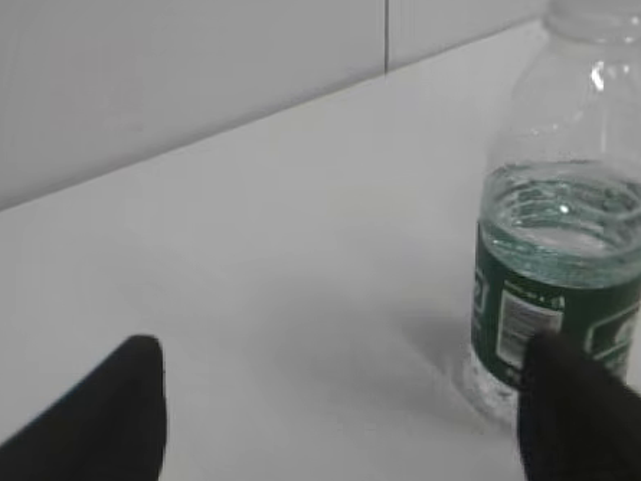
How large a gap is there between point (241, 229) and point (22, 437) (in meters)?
0.303

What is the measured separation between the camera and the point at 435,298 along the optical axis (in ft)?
1.115

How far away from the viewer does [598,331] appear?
9.57 inches

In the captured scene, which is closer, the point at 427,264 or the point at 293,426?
the point at 293,426

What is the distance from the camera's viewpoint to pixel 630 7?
19.0 cm

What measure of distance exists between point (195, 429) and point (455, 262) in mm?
152

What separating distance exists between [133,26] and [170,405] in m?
0.235

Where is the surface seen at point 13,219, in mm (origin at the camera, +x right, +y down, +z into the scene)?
(-175, -12, 408)

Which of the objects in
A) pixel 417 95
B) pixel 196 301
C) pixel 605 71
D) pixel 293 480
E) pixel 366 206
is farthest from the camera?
pixel 417 95

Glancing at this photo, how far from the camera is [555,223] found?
23.3 centimetres

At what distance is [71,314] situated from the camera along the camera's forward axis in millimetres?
344

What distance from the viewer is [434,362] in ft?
1.015

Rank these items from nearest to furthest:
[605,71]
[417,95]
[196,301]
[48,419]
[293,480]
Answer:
[48,419] → [605,71] → [293,480] → [196,301] → [417,95]

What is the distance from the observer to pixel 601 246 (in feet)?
0.755

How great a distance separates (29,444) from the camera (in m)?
0.088

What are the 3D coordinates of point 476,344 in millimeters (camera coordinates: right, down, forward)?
(60, 40, 278)

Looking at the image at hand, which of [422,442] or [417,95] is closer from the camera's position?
[422,442]

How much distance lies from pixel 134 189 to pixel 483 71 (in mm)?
281

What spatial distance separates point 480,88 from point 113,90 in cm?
26.1

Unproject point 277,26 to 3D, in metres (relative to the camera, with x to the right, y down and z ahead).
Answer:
(-0.030, -0.148, 0.482)

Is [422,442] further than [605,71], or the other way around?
[422,442]

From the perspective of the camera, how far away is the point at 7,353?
326 mm

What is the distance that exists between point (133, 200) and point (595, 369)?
0.350m
